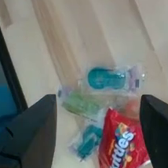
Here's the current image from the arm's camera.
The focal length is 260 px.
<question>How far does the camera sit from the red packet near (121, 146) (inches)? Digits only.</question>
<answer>10.6</answer>
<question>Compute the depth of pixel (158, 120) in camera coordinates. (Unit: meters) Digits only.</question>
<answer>0.087</answer>
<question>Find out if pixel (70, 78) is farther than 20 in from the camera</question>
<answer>no</answer>
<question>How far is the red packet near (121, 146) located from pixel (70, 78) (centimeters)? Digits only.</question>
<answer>10.1</answer>
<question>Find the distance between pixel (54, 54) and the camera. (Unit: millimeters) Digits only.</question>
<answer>322</answer>
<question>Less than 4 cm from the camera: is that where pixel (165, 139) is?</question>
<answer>no</answer>
